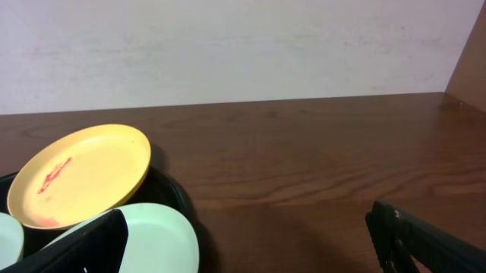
Along the gripper's pointing direction, how far is the fingertip plane from the yellow plate at (x=80, y=178) (cm)? Answer: 22 cm.
How far to the left or right of where the gripper is pointing is the yellow plate at (x=80, y=178) (cm)? Answer: Left 23 cm.
